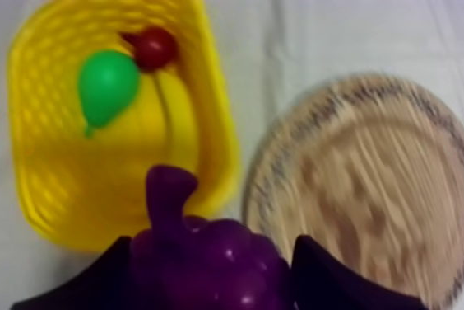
Tell me how far into the scene the basket located at (119, 181) sits, measured from the camera. Use m. Roughly is fine. Answer: Roughly 0.35 meters
Tell me how far into the scene the green pear located at (107, 82) sits, measured from the camera. Use m. Roughly is fine. Answer: Roughly 0.32 meters
Tell me how far into the scene the yellow banana located at (168, 115) sits, measured from the camera. Use m. Roughly is fine. Answer: Roughly 0.35 meters
Tell me how far into the scene the small red fruit located at (155, 47) sits, measured from the camera. Use m. Roughly is fine. Answer: Roughly 0.33 meters
What's the small red fruit located at (155, 47)'s width in m? Roughly is fine. Answer: Roughly 0.05 meters
